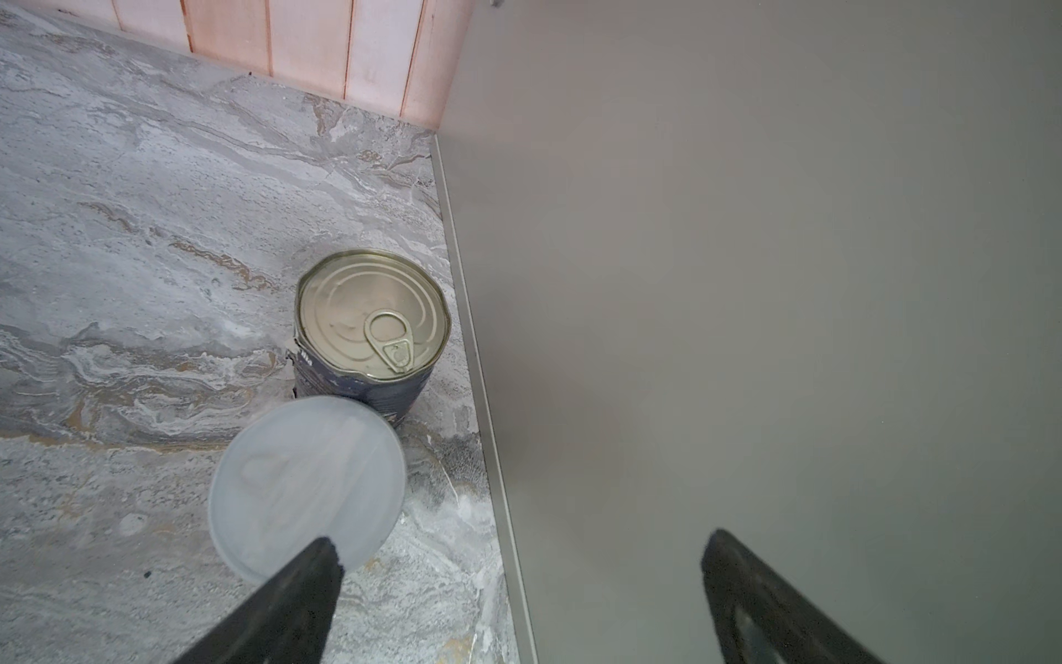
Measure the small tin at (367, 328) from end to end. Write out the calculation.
Physical span ≈ 7.5 cm
Edges: (346, 397), (390, 253)
Span in the image = sqrt((390 - 346)^2 + (397 - 253)^2) = 151 px
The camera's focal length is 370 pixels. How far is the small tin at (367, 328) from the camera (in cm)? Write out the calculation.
Depth = focal length * physical span / span in the image = 370 * 7.5 / 151 = 18.4 cm
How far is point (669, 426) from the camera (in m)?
0.150
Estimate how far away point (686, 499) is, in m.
0.142
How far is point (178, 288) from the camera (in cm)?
25.0
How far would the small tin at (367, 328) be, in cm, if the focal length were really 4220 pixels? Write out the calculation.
Depth = focal length * physical span / span in the image = 4220 * 7.5 / 151 = 209.6 cm
